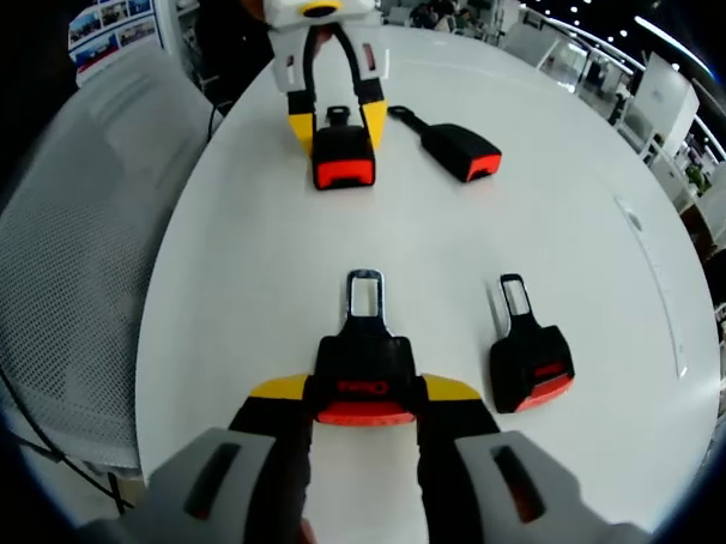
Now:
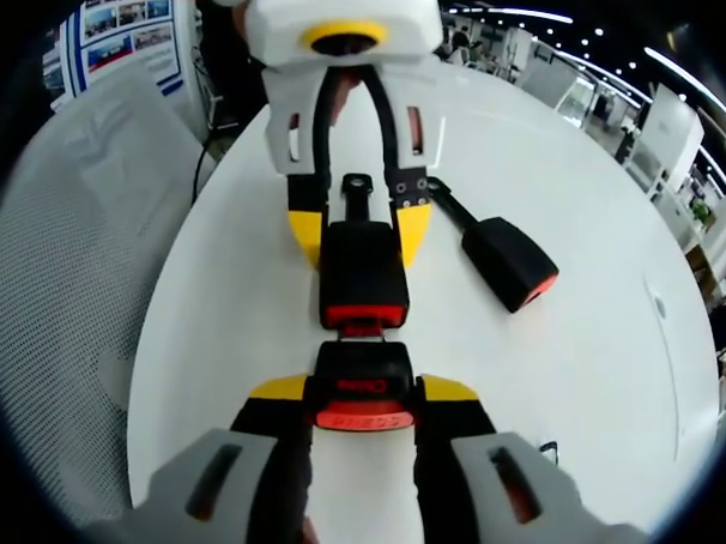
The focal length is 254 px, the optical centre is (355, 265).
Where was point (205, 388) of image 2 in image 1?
[221, 244]
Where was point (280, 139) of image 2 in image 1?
[282, 71]
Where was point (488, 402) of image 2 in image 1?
[448, 238]
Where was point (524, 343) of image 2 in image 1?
[478, 204]
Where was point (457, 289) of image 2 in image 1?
[416, 168]
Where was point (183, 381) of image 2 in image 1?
[203, 245]
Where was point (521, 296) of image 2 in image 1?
[466, 164]
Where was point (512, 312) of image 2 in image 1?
[463, 182]
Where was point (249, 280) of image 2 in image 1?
[258, 174]
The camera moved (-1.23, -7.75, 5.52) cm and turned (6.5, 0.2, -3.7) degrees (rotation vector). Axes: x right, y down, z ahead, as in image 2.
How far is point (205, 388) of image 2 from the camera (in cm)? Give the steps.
Same point in image 1: (221, 244)
Lens distortion: too large to triangulate
Estimated depth ≈ 12.0 cm
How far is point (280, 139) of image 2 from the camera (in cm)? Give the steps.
Same point in image 1: (282, 71)
Lens distortion: too large to triangulate
Estimated depth ≈ 12.4 cm
